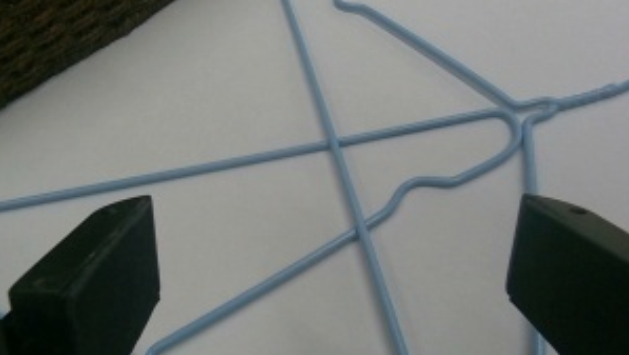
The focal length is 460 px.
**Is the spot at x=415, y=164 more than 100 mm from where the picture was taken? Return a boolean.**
True

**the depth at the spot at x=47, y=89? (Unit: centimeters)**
Roughly 31.2 cm.

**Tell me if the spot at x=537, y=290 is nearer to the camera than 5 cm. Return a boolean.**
False

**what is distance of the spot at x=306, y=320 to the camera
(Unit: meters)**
Roughly 0.197 m.

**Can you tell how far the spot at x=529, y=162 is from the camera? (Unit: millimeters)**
Roughly 230 mm.

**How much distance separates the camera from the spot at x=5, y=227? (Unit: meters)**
Roughly 0.246 m.

